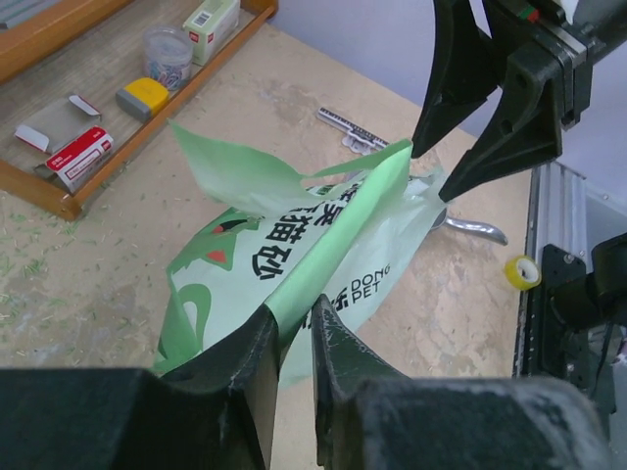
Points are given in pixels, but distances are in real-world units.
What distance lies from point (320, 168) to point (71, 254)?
310 millimetres

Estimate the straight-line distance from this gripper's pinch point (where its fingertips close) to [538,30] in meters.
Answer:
0.167

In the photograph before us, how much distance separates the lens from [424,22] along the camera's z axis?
572 mm

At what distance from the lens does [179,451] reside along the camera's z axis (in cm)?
4.6

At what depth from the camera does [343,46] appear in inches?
25.39

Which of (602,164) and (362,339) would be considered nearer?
(362,339)

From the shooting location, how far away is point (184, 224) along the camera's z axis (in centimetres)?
42.6

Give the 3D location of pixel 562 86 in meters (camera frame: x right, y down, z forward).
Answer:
(0.121, -0.075, 0.186)

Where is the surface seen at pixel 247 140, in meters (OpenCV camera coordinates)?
(-0.095, -0.130, 0.507)

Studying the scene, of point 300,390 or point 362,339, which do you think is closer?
point 300,390

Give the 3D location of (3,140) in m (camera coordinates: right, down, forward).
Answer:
(-0.338, -0.105, 0.404)

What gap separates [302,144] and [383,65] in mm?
237

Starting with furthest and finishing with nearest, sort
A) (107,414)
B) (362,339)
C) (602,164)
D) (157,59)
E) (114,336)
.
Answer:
1. (602,164)
2. (157,59)
3. (362,339)
4. (114,336)
5. (107,414)

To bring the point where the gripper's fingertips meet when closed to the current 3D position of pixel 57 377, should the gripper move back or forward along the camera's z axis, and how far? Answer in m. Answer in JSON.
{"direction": "back", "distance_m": 0.115}

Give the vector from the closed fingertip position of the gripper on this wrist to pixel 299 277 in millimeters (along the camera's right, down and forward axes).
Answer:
(2, -11, -17)

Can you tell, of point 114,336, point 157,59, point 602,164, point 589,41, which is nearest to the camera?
point 589,41

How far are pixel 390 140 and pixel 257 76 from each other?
22.4 centimetres

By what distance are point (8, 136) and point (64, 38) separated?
0.538 ft

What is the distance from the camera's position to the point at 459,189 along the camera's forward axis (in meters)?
0.267

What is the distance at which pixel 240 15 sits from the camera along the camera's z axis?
62.2 centimetres

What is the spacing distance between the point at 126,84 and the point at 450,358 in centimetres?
53.1

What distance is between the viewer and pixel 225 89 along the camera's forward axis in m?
0.538

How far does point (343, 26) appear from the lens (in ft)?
2.041

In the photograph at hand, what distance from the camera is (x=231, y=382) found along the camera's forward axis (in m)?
0.068

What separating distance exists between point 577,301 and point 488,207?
0.594ft

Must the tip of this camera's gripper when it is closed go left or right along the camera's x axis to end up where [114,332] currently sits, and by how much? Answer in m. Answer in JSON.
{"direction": "left", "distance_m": 0.184}

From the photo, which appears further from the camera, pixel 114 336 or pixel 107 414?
pixel 114 336
